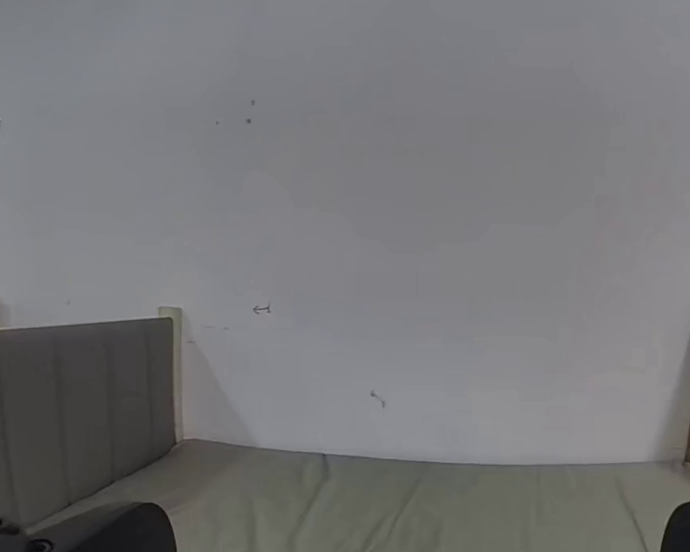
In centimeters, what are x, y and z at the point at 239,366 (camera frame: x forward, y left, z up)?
(127.0, 30.8, -25.6)

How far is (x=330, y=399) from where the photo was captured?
121.8cm

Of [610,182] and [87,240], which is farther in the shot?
[87,240]

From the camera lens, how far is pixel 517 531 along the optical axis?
728 millimetres

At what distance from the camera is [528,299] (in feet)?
3.73

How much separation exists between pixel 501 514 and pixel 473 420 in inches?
13.98

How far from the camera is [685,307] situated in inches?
41.12

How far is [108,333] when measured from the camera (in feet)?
3.14

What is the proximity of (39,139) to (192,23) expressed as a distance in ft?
2.40

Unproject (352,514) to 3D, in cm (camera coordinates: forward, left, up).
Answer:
(83.4, -0.4, -47.9)

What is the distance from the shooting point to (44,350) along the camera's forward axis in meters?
0.75

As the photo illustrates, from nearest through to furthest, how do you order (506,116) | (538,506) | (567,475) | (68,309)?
(538,506) → (567,475) → (506,116) → (68,309)

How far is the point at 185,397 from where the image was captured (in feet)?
4.25

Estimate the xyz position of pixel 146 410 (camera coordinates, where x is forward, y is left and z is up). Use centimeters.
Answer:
(107.5, 52.2, -33.5)

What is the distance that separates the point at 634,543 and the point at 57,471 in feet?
3.67

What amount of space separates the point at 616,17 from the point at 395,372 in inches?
51.47

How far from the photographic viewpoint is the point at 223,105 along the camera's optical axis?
1.33m

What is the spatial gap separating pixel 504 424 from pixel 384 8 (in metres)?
1.28

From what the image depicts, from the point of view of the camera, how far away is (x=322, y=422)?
1.22m

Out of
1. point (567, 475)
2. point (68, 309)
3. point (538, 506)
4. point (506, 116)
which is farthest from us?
point (68, 309)

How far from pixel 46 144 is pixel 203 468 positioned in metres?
1.31

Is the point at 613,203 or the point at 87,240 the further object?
the point at 87,240

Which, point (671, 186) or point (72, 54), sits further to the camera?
point (72, 54)
